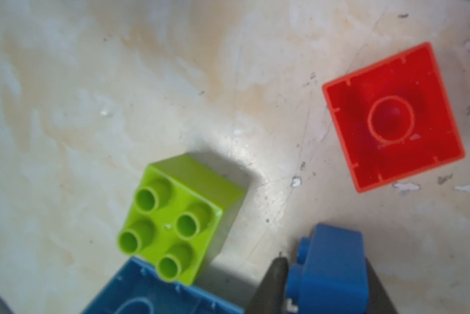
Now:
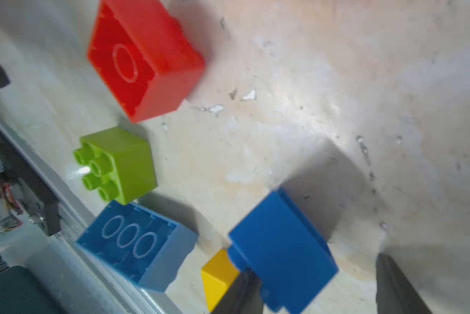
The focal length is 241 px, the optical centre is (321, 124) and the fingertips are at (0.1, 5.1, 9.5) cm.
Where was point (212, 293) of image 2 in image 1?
out of view
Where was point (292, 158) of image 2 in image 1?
out of view
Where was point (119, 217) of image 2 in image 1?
[146, 302]
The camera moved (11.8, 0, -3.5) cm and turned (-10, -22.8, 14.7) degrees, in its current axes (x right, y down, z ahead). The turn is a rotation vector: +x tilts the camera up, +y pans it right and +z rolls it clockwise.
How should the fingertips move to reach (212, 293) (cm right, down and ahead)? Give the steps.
Match in image 1: out of view, so can't triangulate
Depth by eye ~ 13.5 cm
Right of the camera ~ -6.2 cm
Down from the camera ~ 8.8 cm
Offset = (right, down, depth) - fingertips = (-6.2, 8.8, 13.5) - (0.1, 5.1, 9.5) = (-6.3, 3.7, 4.0) cm
Between the fingers? no
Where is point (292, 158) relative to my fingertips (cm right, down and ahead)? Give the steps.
Match in image 1: out of view, so can't triangulate
Depth by eye ~ 9.8 cm
Right of the camera = (x - centre x) * depth / focal length = (292 - 321) * 9.8 / 241 = -1.2 cm
Down from the camera = (y - centre y) * depth / focal length = (158 - 124) * 9.8 / 241 = 1.4 cm
Offset = (right, down, depth) - fingertips = (-1.2, 1.4, 9.8) - (0.1, 5.1, 9.5) = (-1.3, -3.7, 0.3) cm
Between the fingers? no
